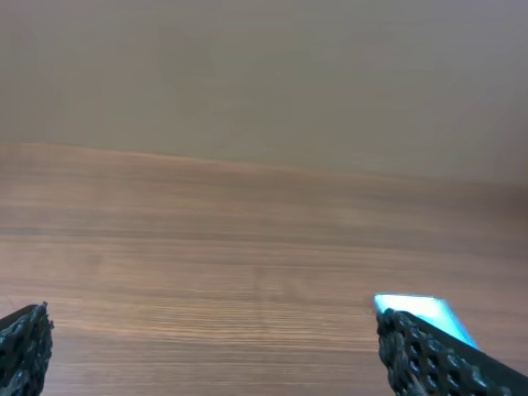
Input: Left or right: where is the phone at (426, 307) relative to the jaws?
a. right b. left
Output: a. right
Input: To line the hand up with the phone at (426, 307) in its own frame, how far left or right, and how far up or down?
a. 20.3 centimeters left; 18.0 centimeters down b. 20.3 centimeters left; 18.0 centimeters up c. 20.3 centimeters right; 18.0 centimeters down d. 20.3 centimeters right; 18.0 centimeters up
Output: c. 20.3 centimeters right; 18.0 centimeters down
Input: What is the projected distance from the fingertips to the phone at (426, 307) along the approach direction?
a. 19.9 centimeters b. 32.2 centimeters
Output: a. 19.9 centimeters
